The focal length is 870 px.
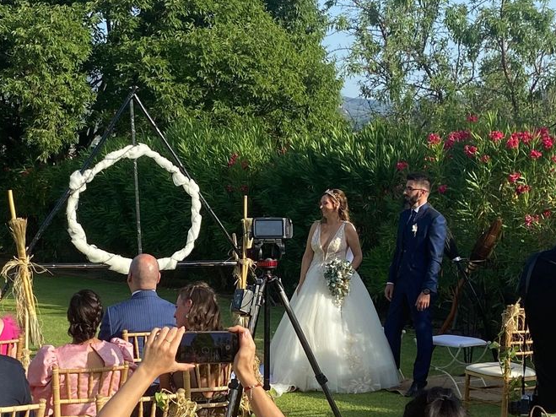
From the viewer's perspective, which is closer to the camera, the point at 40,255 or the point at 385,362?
the point at 385,362

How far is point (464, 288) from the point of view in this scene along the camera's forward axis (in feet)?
35.0

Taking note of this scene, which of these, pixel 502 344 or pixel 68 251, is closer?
pixel 502 344

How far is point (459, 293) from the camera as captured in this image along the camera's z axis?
394 inches

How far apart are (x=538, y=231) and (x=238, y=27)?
503 inches

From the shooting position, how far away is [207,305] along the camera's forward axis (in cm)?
471

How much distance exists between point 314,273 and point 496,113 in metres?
5.05

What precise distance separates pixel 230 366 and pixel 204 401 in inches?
9.4

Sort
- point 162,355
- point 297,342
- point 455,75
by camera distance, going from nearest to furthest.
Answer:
point 162,355
point 297,342
point 455,75

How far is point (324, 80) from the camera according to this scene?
882 inches

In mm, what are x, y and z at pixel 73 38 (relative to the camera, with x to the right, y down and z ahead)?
(-4636, -3863, 19455)

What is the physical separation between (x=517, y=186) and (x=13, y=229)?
591 centimetres

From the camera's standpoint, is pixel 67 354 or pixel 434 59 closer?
pixel 67 354

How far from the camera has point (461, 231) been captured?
10.7 m

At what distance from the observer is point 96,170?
8354mm

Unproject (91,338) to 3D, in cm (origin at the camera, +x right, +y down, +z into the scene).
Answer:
(-101, 71, 466)

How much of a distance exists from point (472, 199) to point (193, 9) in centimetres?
1202

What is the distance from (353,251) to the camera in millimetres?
8279

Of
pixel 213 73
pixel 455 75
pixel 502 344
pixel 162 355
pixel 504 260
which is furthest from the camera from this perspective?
pixel 455 75

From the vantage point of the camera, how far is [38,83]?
19037mm

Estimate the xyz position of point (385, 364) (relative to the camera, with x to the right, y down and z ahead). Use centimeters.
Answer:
(98, 141, 795)

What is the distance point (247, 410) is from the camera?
12.4ft

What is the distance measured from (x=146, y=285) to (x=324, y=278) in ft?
9.31
